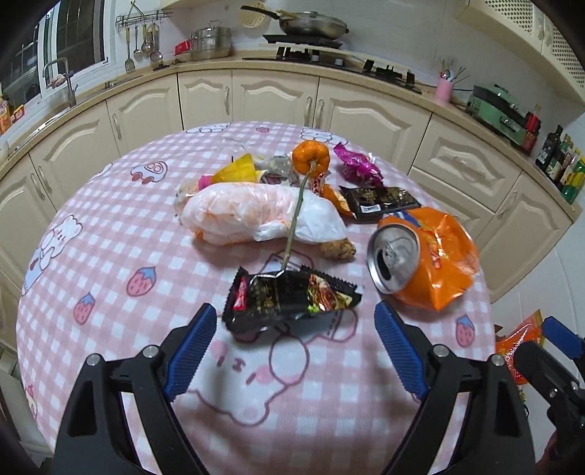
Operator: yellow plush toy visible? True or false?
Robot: False.
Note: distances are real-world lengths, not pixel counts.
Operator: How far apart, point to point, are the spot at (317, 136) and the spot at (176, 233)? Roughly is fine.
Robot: Approx. 0.27 metres.
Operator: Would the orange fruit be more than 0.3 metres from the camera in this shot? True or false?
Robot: False.
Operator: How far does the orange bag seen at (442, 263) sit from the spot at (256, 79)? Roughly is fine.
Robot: Approx. 0.93 metres.
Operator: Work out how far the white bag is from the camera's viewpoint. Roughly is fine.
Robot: Approx. 0.15 metres.
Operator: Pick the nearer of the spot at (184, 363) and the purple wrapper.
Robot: The spot at (184, 363).
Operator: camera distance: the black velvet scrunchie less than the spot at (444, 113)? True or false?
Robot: Not in this picture.
